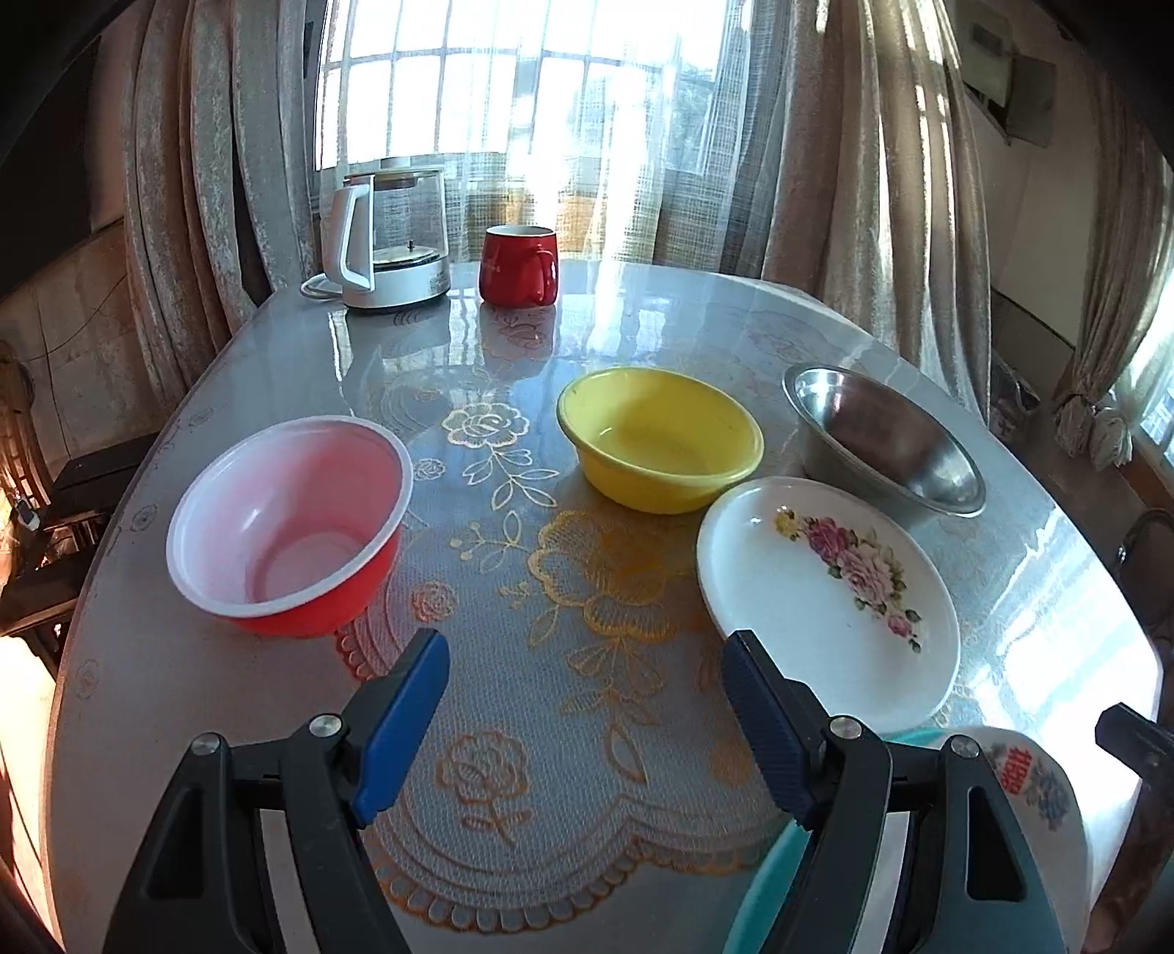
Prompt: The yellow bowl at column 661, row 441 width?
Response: 10.7 centimetres wide.

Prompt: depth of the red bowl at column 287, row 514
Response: About 19.6 centimetres.

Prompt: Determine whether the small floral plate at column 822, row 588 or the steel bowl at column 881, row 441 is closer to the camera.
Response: The small floral plate is in front.

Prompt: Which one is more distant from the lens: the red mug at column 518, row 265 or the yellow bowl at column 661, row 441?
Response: That's the red mug.

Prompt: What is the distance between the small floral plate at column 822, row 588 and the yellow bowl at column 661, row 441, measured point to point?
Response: I'd say 13.9 centimetres.

